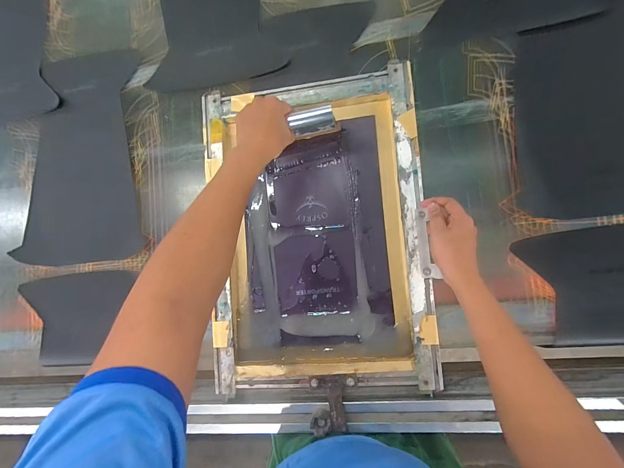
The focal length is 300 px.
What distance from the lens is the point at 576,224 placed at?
19.44 inches

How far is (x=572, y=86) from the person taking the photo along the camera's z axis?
50.4 cm

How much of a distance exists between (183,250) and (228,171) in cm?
11.6

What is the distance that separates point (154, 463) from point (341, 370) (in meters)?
0.374

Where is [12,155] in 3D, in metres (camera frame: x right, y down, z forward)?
(-0.654, -0.170, 0.646)

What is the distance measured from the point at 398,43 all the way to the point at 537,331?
1.853 ft

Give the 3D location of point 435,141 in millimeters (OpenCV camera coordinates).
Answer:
(226, -169, 540)

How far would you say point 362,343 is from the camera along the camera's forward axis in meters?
0.532

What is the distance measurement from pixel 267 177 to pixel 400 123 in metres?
0.261

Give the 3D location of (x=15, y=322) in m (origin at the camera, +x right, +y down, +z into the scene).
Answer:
(-0.637, 0.191, 0.637)

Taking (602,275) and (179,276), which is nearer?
(179,276)

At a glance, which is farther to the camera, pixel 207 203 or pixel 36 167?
pixel 36 167

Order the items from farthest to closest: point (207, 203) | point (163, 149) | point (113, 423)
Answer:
1. point (163, 149)
2. point (207, 203)
3. point (113, 423)

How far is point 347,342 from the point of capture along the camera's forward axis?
21.10 inches

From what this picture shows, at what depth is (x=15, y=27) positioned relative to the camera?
679mm

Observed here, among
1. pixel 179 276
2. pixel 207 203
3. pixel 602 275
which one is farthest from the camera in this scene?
pixel 602 275

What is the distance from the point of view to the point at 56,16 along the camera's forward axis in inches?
25.45

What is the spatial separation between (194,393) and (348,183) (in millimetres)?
494

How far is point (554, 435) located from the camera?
0.924 feet

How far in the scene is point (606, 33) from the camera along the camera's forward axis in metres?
0.492

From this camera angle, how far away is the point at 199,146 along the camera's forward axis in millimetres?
602

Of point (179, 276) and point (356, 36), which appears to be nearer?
point (179, 276)

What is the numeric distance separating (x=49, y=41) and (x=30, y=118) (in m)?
0.174
